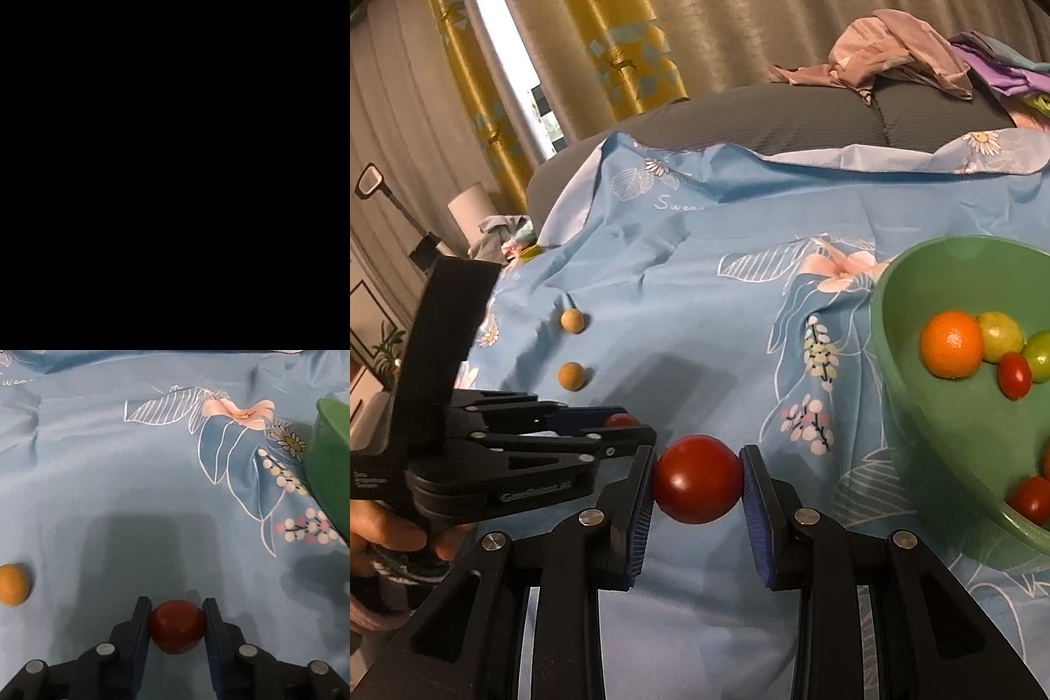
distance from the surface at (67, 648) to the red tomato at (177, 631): 7 centimetres.
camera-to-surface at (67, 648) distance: 11 centimetres.
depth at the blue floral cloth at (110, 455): 20 centimetres.
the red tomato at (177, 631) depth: 10 centimetres.
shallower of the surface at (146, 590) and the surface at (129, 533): The surface at (146, 590).
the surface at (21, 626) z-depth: 11 centimetres.
